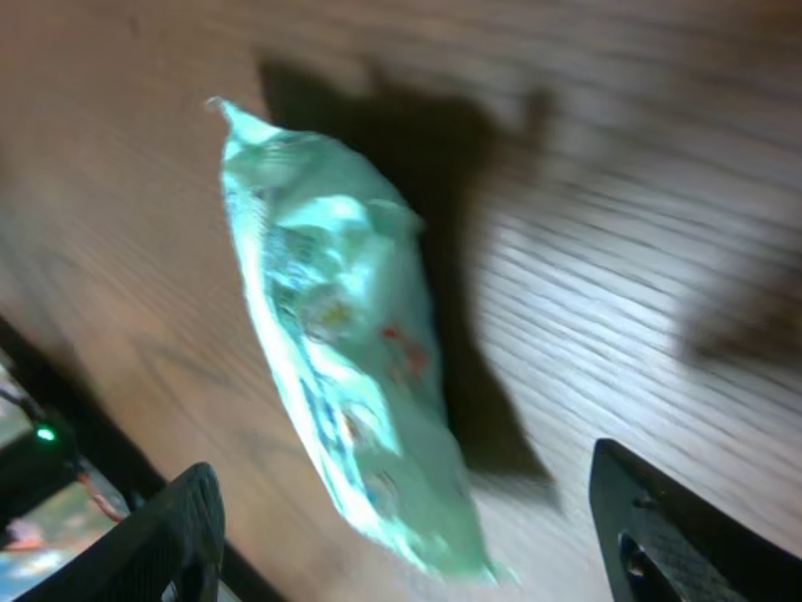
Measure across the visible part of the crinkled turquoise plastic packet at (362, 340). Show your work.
Physical size ≈ 3.7 cm
Endpoints: (269, 361), (429, 326)
Size in pixels = √((429 − 269)² + (361 − 326)²) = 164 px
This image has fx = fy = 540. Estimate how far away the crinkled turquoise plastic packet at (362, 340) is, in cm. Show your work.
Depth = focal length × physical size ÷ size in pixels = 540 × 3.7 ÷ 164 = 12.2 cm
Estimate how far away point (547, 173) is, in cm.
9.9
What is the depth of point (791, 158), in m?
0.075
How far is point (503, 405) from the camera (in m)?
0.136
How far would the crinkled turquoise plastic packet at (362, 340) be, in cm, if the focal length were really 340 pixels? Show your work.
Depth = focal length × physical size ÷ size in pixels = 340 × 3.7 ÷ 164 = 7.7 cm
